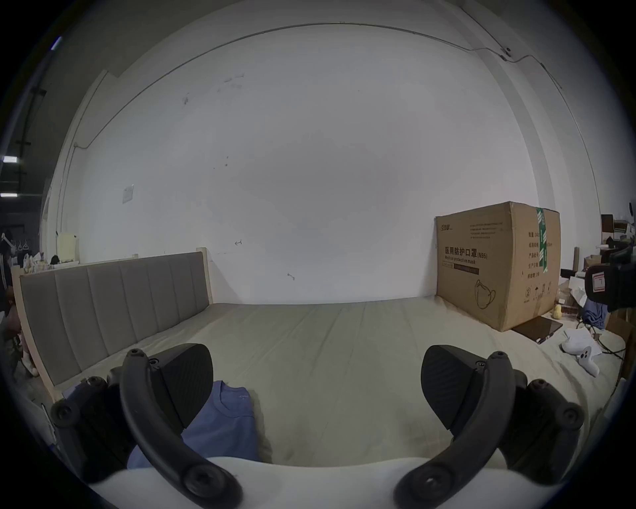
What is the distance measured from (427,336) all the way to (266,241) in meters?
0.97

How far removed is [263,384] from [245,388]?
47 millimetres

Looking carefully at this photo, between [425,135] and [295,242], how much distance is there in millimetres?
1147

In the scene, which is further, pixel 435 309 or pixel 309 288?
pixel 309 288

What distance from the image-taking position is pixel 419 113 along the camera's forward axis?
0.97 m

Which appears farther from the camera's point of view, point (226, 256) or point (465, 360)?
point (226, 256)

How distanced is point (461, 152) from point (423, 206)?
1.908ft

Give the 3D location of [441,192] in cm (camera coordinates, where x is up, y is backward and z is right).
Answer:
(40.9, -101.1, 80.0)

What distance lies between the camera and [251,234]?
1114mm

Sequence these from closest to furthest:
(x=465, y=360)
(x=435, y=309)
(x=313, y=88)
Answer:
(x=465, y=360) → (x=435, y=309) → (x=313, y=88)

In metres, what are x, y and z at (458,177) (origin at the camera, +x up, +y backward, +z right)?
(0.535, -0.986, 0.961)

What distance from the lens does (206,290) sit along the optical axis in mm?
1093

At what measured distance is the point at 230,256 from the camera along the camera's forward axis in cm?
113.3

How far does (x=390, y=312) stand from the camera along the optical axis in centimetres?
86.4

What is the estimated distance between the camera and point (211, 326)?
2.508ft

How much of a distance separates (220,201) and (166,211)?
0.54 meters

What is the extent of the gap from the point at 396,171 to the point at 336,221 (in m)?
0.49

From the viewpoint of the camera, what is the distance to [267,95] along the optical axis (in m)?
1.03

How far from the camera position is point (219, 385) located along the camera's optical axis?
0.37 meters

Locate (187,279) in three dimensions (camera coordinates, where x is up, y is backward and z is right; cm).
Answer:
(-13.7, -91.2, -75.5)

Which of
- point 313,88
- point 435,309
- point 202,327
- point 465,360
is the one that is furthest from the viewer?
point 313,88

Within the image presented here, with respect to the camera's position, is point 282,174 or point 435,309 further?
point 282,174

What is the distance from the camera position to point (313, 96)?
1.02m
